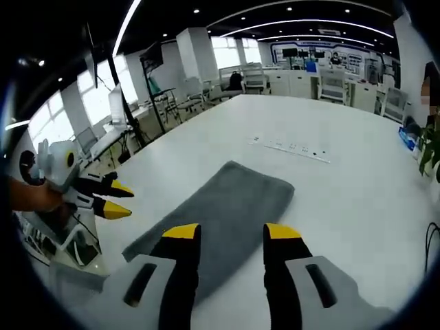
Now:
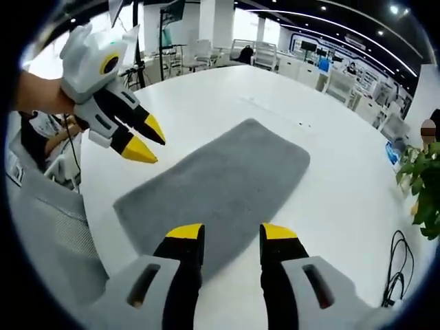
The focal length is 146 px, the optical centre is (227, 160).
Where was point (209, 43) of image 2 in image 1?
[197, 79]
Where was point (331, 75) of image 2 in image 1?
[320, 74]
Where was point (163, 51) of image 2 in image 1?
[155, 98]
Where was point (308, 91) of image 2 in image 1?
[308, 106]
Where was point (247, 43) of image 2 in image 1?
[233, 69]
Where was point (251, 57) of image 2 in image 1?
[241, 82]
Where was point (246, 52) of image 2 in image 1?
[235, 78]
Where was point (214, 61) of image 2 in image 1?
[207, 95]
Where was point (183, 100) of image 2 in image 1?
[184, 159]
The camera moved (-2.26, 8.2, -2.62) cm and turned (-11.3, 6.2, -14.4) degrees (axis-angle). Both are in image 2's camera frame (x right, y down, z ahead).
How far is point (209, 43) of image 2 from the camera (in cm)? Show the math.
In image 1: (197, 79)
Lens distortion: too large to triangulate
Estimated depth ≈ 271.7 cm
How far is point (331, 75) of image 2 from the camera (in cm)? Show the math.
In image 1: (320, 74)
Lens distortion: too large to triangulate
Estimated depth ≈ 170.5 cm
